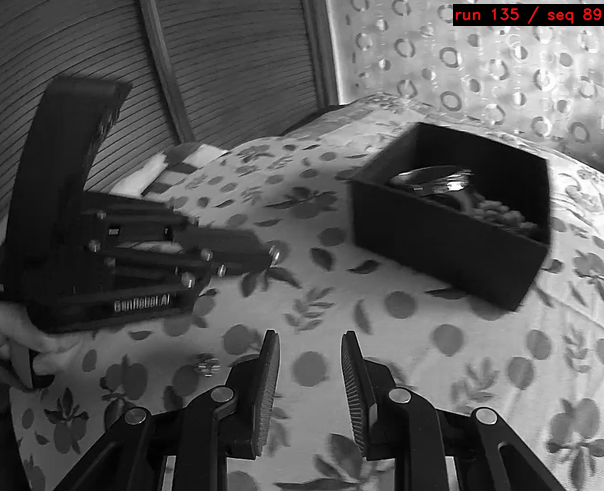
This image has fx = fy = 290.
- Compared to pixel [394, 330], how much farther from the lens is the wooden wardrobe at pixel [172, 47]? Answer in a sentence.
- The distance from the camera to the wooden wardrobe at pixel [172, 47] minus the distance to pixel [394, 330] comes out to 482 millimetres.
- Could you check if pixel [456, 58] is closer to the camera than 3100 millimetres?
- yes
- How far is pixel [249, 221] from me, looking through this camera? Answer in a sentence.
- Pixel [249, 221] sits 255 millimetres from the camera.
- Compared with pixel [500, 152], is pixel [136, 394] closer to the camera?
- yes
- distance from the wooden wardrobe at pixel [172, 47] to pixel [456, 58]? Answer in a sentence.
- Between the wooden wardrobe at pixel [172, 47] and pixel [456, 58], the distance is 1691 millimetres.
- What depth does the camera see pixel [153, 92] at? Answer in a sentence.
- The depth of pixel [153, 92] is 688 millimetres.
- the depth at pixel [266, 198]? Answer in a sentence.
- From the lens, pixel [266, 198] is about 278 millimetres away.
